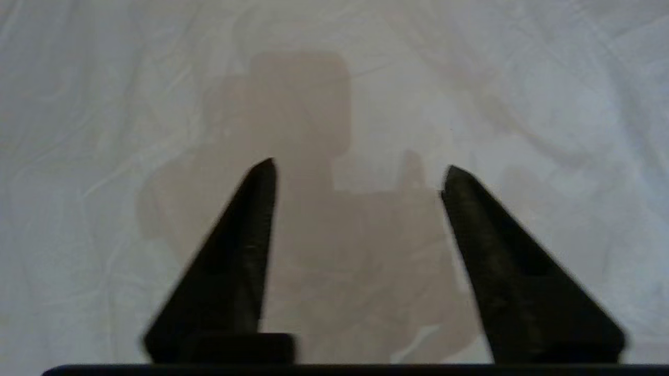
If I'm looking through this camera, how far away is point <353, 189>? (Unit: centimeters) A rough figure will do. approximately 17 cm
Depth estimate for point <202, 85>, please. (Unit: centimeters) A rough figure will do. approximately 19 cm
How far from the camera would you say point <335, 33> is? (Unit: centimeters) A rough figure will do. approximately 18 cm
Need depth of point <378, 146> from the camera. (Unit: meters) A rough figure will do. approximately 0.18 m
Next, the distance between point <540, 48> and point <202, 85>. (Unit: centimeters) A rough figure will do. approximately 20 cm
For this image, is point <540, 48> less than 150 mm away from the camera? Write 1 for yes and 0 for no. 0
